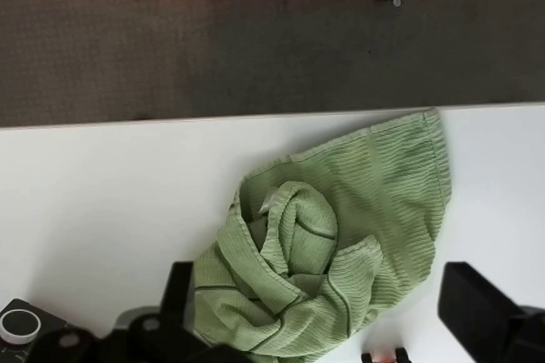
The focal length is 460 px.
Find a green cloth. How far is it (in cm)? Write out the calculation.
Pixel: (314, 261)
Opposite edges: (269, 163), (384, 309)
Span in the image = √((384 - 269)² + (309 - 163)²) = 186 px
Actual span ≈ 20.1 cm
Depth = focal length · actual span / span in the image = 460 · 20.1 / 186 = 49.7 cm
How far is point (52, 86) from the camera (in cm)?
128.5
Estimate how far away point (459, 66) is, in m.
1.145
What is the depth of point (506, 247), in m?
0.491
